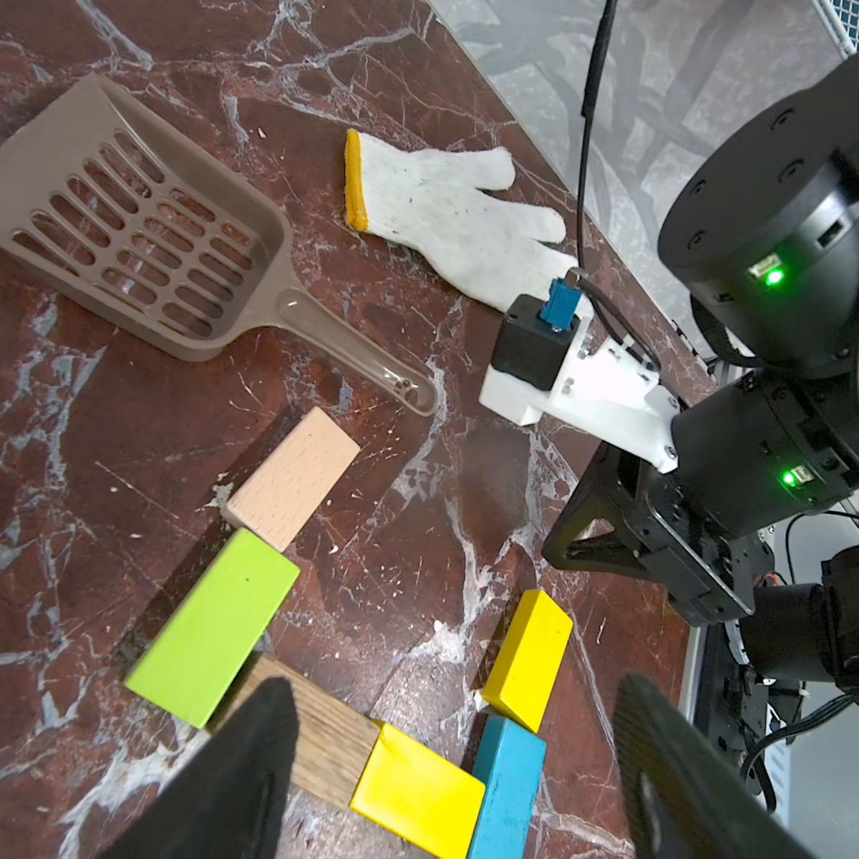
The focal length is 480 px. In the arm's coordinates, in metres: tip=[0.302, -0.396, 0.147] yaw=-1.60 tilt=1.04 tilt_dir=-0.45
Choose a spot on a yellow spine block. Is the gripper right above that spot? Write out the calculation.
Yellow spine block: pixel (413, 794)
Going straight down, the gripper lands at: (270, 685)
Offset right in the image ~ 0.060 m
Offset up in the image ~ -0.039 m
Image right, in the arm's axes = (cos(yaw), sin(yaw)) = (cos(-1.60), sin(-1.60)) = (-0.029, -1.000)
Image up, in the arm's axes = (-sin(yaw), cos(yaw)) = (1.000, -0.029)
Move = offset right * image right + offset up * image up = 0.060 * (-0.029, -1.000) + (-0.039) * (1.000, -0.029) = (-0.041, -0.059) m
Goal = tip + move = (0.302, -0.396) + (-0.041, -0.059) = (0.261, -0.455) m
Distance to move = sqrt((-0.041)**2 + (-0.059)**2) = 0.072 m
Lined up (within 0.02 m)? 0.072 >= 0.02, so no
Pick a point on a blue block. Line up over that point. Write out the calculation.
Blue block: pixel (509, 762)
Going straight down, the gripper lands at: (270, 685)
Offset right in the image ~ 0.113 m
Offset up in the image ~ -0.033 m
Image right, in the arm's axes = (cos(yaw), sin(yaw)) = (cos(-1.60), sin(-1.60)) = (-0.029, -1.000)
Image up, in the arm's axes = (-sin(yaw), cos(yaw)) = (1.000, -0.029)
Move = offset right * image right + offset up * image up = 0.113 * (-0.029, -1.000) + (-0.033) * (1.000, -0.029) = (-0.036, -0.112) m
Goal = tip + move = (0.302, -0.396) + (-0.036, -0.112) = (0.266, -0.508) m
Distance to move = sqrt((-0.036)**2 + (-0.112)**2) = 0.118 m
Lined up before the move (within 0.02 m)? 0.118 >= 0.02, so no
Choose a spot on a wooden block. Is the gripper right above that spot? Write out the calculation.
Wooden block: pixel (280, 496)
Going straight down, the gripper lands at: (270, 685)
Offset right in the image ~ -0.012 m (measured parallel to the ground, though from here the point appears right of the landing spot)
Offset up in the image ~ 0.069 m
Image right, in the arm's axes = (cos(yaw), sin(yaw)) = (cos(-1.60), sin(-1.60)) = (-0.029, -1.000)
Image up, in the arm's axes = (-sin(yaw), cos(yaw)) = (1.000, -0.029)
Move = offset right * image right + offset up * image up = -0.012 * (-0.029, -1.000) + 0.069 * (1.000, -0.029) = (0.069, 0.010) m
Goal = tip + move = (0.302, -0.396) + (0.069, 0.010) = (0.371, -0.386) m
Distance to move = sqrt(0.069**2 + 0.010**2) = 0.070 m
Lined up (within 0.02 m)? 0.070 >= 0.02, so no
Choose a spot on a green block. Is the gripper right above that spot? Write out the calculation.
Green block: pixel (189, 666)
Going straight down, the gripper lands at: (270, 685)
Offset right in the image ~ -0.034 m
Offset up in the image ~ 0.007 m
Image right, in the arm's axes = (cos(yaw), sin(yaw)) = (cos(-1.60), sin(-1.60)) = (-0.029, -1.000)
Image up, in the arm's axes = (-sin(yaw), cos(yaw)) = (1.000, -0.029)
Move = offset right * image right + offset up * image up = -0.034 * (-0.029, -1.000) + 0.007 * (1.000, -0.029) = (0.008, 0.034) m
Goal = tip + move = (0.302, -0.396) + (0.008, 0.034) = (0.310, -0.362) m
Distance to move = sqrt(0.008**2 + 0.034**2) = 0.035 m
Lined up (within 0.02 m)? 0.035 >= 0.02, so no
